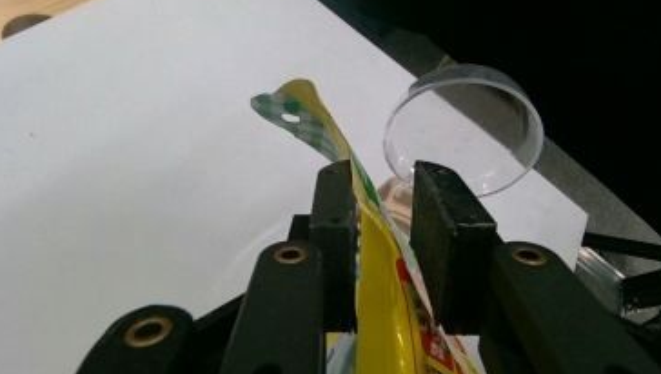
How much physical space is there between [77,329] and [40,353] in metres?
0.02

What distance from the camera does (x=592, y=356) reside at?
0.164ft

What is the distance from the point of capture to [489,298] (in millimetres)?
77

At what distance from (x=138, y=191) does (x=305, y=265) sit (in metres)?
0.25

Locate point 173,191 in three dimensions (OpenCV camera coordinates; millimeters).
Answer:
(-115, 3, 294)

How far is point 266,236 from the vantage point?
30.1 centimetres

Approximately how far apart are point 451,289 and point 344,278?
0.072 ft

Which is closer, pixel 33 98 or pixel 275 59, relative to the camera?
pixel 33 98

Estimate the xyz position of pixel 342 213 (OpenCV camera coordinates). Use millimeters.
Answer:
(3, 6, 83)

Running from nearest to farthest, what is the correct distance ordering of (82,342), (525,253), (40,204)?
1. (525,253)
2. (82,342)
3. (40,204)

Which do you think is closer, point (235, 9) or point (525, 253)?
point (525, 253)

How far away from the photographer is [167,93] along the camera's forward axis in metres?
0.33

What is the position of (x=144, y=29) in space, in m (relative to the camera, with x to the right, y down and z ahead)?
(-0.160, -0.136, 0.346)

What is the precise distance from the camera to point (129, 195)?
282 mm

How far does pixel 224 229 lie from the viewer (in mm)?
293

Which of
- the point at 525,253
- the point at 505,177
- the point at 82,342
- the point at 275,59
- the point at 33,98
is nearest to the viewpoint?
the point at 525,253

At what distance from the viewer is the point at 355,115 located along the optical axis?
0.38 metres

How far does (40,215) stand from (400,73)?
1.129ft

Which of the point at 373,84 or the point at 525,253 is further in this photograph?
the point at 373,84

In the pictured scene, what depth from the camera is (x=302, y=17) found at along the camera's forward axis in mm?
417

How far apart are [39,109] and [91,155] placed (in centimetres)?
5.0

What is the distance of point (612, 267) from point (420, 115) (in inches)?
59.65

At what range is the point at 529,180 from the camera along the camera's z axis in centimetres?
42.3
